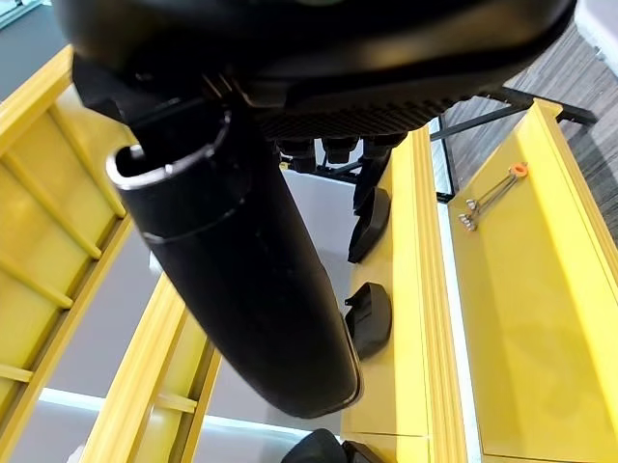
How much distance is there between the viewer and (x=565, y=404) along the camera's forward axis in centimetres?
56.6

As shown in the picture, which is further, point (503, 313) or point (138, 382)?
point (503, 313)

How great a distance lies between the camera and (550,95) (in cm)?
105.3

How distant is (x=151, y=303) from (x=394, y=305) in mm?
422

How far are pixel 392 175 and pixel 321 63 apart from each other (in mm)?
750

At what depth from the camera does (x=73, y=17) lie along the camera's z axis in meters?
0.043

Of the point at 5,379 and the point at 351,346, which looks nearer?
the point at 351,346

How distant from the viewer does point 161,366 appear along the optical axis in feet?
1.237

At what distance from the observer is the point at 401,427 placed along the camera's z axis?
0.439 m

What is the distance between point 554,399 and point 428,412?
417 millimetres

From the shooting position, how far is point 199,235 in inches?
2.32

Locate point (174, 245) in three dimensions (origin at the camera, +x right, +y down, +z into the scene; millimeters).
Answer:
(-28, 1, 61)

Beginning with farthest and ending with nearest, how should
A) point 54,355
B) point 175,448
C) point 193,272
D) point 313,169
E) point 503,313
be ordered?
point 503,313 → point 54,355 → point 175,448 → point 313,169 → point 193,272

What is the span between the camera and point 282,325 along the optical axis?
2.87 inches

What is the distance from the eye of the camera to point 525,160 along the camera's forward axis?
81.8cm

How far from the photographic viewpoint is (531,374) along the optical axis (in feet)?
2.145

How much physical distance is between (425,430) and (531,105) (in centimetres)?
94.3

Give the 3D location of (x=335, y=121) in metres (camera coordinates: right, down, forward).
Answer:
(0.007, -0.028, 0.070)

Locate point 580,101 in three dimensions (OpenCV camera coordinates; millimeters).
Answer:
(872, -436, 916)

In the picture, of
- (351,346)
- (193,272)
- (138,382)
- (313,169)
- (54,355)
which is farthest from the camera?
(54,355)

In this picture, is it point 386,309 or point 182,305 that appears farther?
point 386,309

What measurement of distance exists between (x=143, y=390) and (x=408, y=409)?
365mm
